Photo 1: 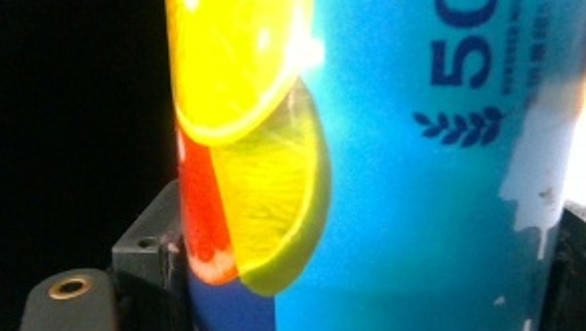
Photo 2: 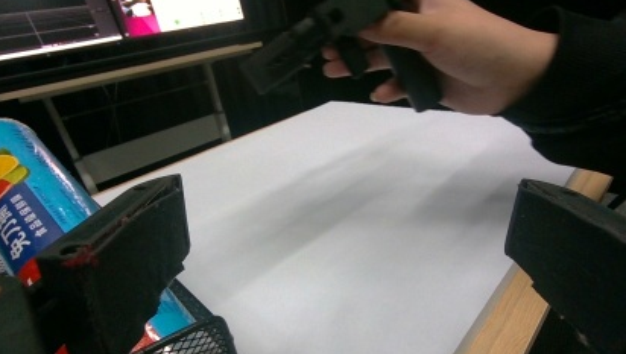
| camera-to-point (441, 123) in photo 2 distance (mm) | 543 |
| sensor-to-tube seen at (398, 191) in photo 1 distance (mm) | 51 |
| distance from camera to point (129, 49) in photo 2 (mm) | 1694 |
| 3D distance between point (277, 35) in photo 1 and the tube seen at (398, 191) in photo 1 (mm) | 22 |
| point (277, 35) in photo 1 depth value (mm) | 49 |
